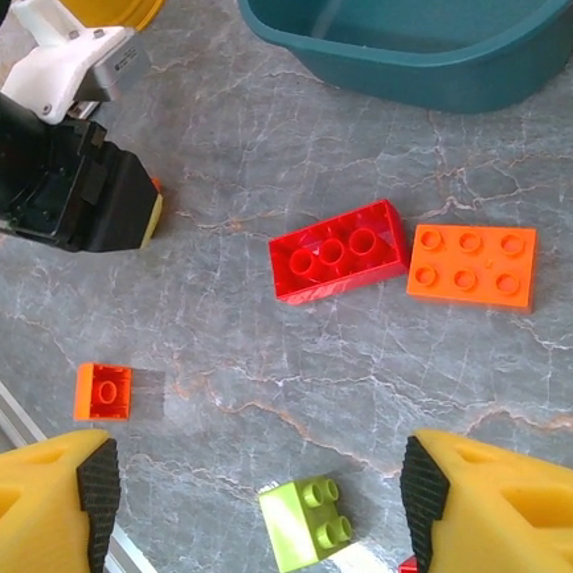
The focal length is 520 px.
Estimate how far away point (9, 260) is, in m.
0.43
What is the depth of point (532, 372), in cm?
20.7
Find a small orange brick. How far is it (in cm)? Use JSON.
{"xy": [103, 392], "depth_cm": 31.0}
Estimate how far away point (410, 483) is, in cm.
9.0
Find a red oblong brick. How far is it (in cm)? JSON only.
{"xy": [339, 250], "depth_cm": 25.1}
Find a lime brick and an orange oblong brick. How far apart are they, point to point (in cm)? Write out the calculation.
Lime brick: pixel (302, 522), depth ≈ 20.9 cm
Orange oblong brick: pixel (471, 265), depth ≈ 21.3 cm
Gap in the image plane ≈ 12.6 cm
Depth gap = 21.3 − 20.9 = 0.4 cm
Straight-line distance = √(gap in the image plane² + depth gap²) = √(12.6² + 0.4²) = 12.6 cm
